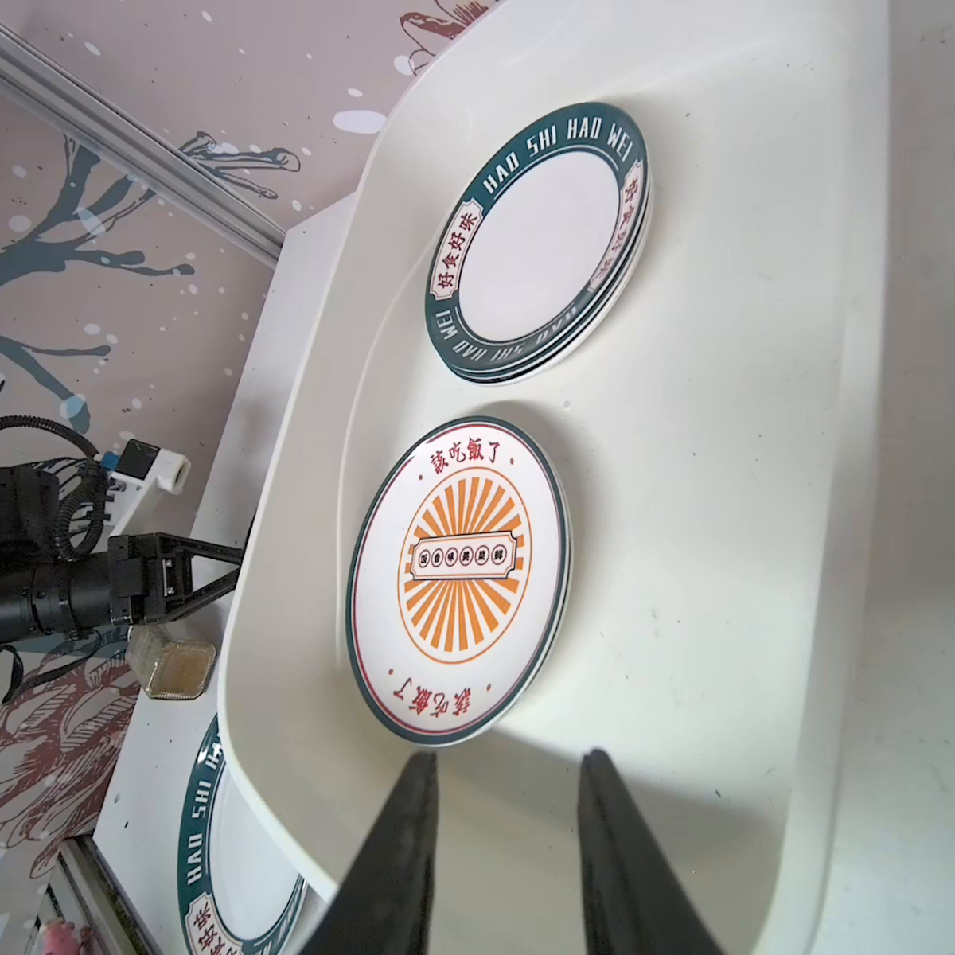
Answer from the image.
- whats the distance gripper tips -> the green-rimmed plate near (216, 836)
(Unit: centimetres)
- 44.4 cm
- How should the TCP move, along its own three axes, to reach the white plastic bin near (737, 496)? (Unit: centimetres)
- Right 10.5 cm, down 3.2 cm and forward 15.5 cm
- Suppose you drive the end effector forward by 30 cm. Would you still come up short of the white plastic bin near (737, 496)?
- Nope
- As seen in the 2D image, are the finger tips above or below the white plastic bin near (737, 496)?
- Below
